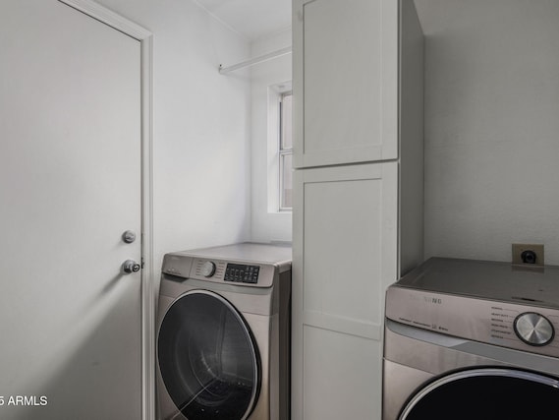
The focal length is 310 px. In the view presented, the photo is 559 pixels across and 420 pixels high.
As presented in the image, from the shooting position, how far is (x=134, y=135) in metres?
1.62

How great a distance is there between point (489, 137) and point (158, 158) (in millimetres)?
1652

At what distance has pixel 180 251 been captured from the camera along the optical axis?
6.01 feet

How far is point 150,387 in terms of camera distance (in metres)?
1.70

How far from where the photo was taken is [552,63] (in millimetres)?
1235

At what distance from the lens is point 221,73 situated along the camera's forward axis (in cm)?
210

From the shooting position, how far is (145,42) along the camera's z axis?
5.43 ft

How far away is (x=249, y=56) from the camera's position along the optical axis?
2.36 meters

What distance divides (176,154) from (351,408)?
1.53 metres

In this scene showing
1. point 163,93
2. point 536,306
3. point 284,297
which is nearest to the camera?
point 536,306

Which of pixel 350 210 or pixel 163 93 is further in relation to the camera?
pixel 163 93

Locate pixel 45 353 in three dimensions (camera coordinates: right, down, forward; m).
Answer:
(-0.96, 0.59, 1.31)

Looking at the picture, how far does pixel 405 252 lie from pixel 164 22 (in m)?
1.74

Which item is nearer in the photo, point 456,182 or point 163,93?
point 456,182

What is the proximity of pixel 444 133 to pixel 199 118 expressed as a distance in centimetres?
140

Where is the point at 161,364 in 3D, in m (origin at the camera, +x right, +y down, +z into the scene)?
(-0.60, 0.79, 1.61)

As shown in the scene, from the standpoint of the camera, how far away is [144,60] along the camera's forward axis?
65.0 inches

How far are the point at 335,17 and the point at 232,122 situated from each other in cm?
114

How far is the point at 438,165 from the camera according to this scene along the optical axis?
1.49 meters

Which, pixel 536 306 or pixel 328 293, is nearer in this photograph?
pixel 536 306

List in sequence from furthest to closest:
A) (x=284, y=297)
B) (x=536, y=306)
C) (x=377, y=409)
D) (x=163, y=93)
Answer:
(x=163, y=93)
(x=284, y=297)
(x=377, y=409)
(x=536, y=306)

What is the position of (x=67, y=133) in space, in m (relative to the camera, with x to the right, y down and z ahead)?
(-0.91, -0.33, 1.36)

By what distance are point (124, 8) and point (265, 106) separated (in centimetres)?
102
